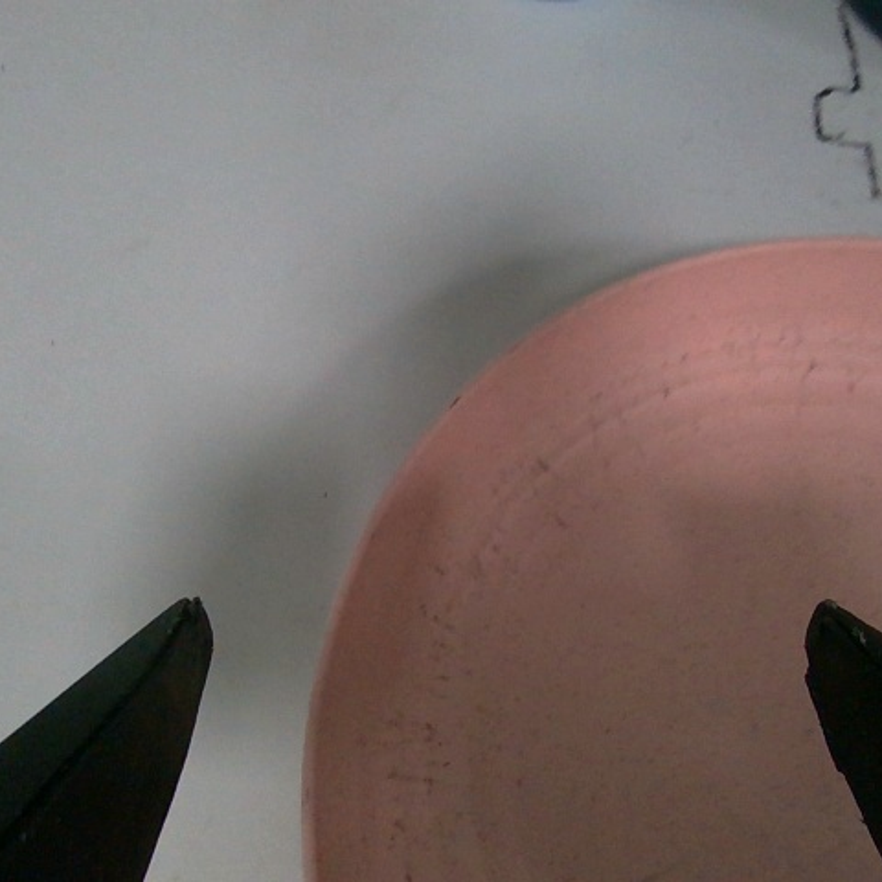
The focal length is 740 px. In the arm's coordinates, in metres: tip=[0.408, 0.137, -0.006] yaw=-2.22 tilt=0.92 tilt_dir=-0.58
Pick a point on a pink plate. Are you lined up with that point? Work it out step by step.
Pink plate: at (702, 590)
Spot straight below the gripper: (485, 663)
Offset right in the picture ~ 0.050 m
Offset up in the picture ~ 0.017 m
Picture right, in the arm's axes = (cos(yaw), sin(yaw)) = (cos(-2.22), sin(-2.22)) = (-0.605, -0.797)
Picture up, in the arm's axes = (-sin(yaw), cos(yaw)) = (0.797, -0.605)
Move = offset right * picture right + offset up * picture up = 0.050 * (-0.605, -0.797) + 0.017 * (0.797, -0.605) = (-0.017, -0.050) m
Goal = tip + move = (0.408, 0.137) + (-0.017, -0.050) = (0.391, 0.087) m
Distance to move = sqrt((-0.017)**2 + (-0.050)**2) = 0.053 m
Lined up (within 0.02 m)? 0.053 >= 0.02, so no
